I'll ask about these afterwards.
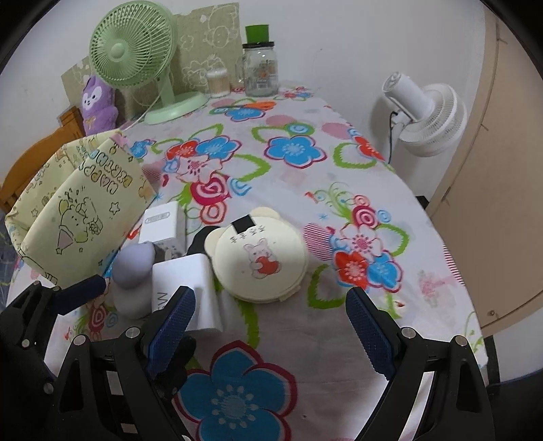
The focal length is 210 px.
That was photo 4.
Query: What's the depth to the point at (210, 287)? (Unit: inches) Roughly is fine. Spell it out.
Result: five inches
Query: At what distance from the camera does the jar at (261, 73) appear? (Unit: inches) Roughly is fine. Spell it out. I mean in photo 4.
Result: fourteen inches
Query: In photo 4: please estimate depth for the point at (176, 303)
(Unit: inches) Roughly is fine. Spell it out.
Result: four inches
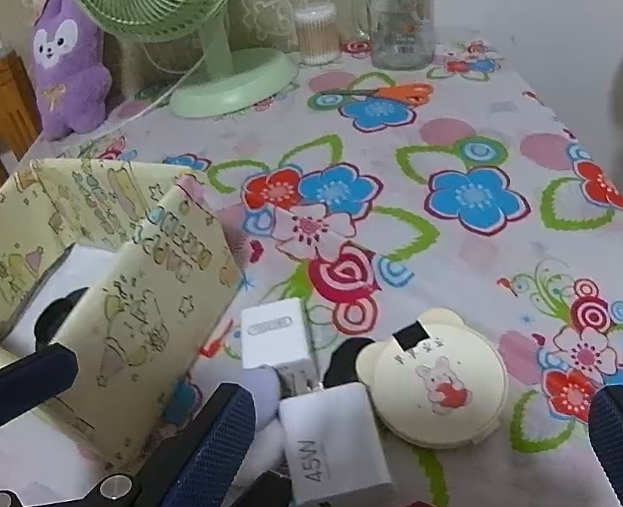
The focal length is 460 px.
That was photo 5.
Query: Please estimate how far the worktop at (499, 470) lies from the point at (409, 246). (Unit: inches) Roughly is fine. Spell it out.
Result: seven inches
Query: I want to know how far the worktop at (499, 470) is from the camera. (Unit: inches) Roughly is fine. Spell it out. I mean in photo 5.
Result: eight inches
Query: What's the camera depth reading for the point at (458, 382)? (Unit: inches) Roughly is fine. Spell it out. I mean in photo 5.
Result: nine inches
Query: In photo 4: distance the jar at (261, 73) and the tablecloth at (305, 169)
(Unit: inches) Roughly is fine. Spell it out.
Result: twelve inches
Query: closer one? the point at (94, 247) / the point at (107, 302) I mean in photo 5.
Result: the point at (107, 302)
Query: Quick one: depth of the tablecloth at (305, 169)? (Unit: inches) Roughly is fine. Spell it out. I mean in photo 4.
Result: nine inches
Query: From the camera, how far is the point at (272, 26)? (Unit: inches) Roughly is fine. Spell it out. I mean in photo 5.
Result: twenty-five inches
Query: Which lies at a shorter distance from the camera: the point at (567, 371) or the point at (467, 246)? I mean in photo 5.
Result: the point at (567, 371)
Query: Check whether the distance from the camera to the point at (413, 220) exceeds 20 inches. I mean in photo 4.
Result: no
